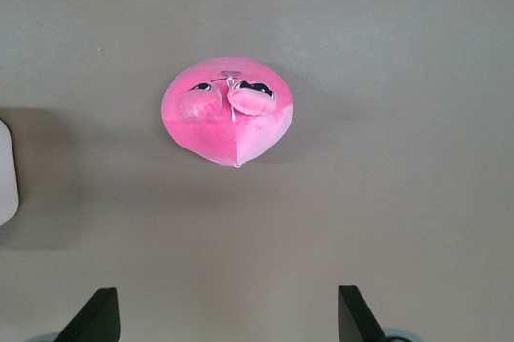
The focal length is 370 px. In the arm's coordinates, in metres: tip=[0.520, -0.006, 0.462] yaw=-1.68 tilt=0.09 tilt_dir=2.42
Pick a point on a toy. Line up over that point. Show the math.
Toy: pixel (228, 105)
Where the gripper would land: (256, 153)
Gap right in the picture ≈ -0.032 m
Gap up in the picture ≈ 0.066 m
Picture right, in the arm's axes = (cos(yaw), sin(yaw)) = (cos(-1.68), sin(-1.68)) = (-0.109, -0.994)
Picture up, in the arm's axes = (-sin(yaw), cos(yaw)) = (0.994, -0.109)
Move = gap right × picture right + gap up × picture up = -0.032 × (-0.109, -0.994) + 0.066 × (0.994, -0.109) = (0.069, 0.025) m
Target = tip + move = (0.520, -0.006) + (0.069, 0.025) = (0.589, 0.019) m
Distance to move = √(0.069² + 0.025²) = 0.073 m
Already lined up (within 0.02 m)? 0.073 ≥ 0.02, so no
